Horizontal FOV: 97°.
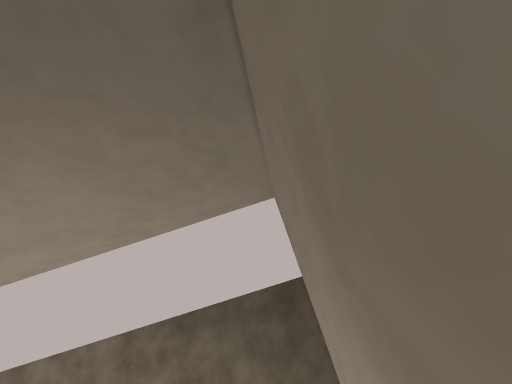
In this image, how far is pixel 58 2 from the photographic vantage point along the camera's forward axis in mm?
1037

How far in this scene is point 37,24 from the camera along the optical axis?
3.548 ft

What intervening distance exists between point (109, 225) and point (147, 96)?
203.1cm

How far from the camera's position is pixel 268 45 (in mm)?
715

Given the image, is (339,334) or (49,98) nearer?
(339,334)

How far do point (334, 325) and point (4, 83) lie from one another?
7.544 ft

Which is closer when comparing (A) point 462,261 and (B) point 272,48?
(A) point 462,261

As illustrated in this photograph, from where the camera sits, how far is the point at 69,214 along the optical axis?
2439mm

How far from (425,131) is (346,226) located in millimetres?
351

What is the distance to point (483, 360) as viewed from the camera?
235 mm

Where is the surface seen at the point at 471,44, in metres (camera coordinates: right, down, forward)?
(0.144, -0.099, 0.152)

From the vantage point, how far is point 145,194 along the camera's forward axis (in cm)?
250.0

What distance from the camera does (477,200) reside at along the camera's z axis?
184 mm

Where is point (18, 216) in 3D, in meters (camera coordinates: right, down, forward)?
(-2.339, 0.241, 2.242)

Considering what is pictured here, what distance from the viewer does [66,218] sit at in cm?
248.7

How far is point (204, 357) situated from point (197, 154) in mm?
2407

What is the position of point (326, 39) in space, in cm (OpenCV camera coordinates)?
(10.6, -22.9, 34.2)

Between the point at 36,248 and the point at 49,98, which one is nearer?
the point at 49,98

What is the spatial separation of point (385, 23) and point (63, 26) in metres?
1.534

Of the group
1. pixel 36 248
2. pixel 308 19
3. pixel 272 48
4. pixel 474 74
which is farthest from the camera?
pixel 36 248

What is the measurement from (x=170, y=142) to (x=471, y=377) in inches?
80.72

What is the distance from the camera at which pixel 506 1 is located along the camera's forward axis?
0.420ft

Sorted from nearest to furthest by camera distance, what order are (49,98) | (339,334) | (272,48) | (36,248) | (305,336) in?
(272,48) → (339,334) → (49,98) → (305,336) → (36,248)
